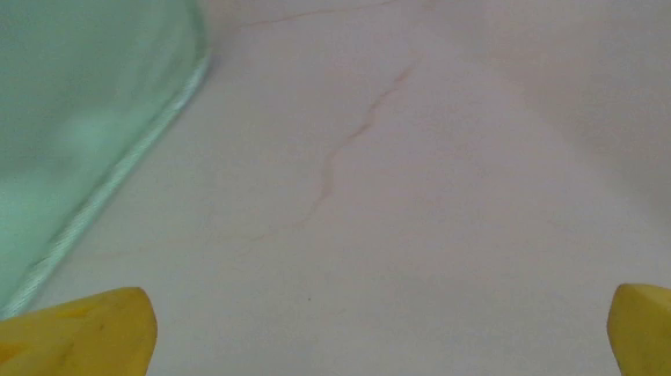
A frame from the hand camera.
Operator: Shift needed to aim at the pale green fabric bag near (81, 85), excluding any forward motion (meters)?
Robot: 0.133 m left, 0.007 m up.
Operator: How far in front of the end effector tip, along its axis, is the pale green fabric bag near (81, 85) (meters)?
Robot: 0.123 m.
